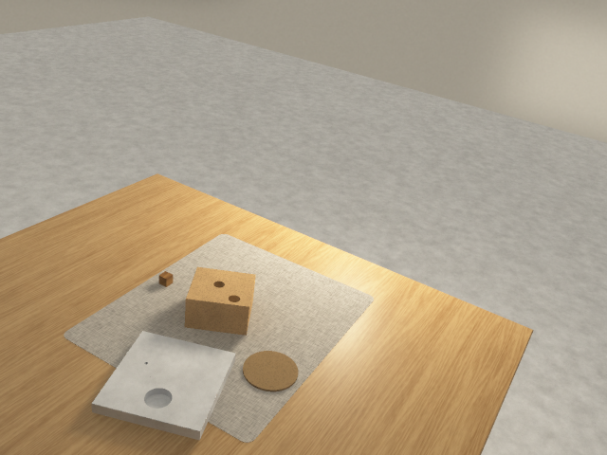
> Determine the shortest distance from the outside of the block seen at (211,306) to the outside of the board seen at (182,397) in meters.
0.054 m.
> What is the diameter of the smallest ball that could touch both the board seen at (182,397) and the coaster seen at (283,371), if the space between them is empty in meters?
0.017 m.
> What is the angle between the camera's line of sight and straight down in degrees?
61°.
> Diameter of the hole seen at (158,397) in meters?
0.041 m.
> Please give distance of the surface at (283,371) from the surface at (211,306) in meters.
0.169 m.
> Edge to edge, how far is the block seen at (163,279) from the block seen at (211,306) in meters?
0.058 m.
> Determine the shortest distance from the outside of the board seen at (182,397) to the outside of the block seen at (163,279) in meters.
0.157 m.
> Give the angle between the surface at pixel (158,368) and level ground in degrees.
0°.
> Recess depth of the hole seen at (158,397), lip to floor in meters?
0.013 m.
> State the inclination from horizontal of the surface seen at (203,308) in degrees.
90°.
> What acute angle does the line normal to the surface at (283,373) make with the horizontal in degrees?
90°.
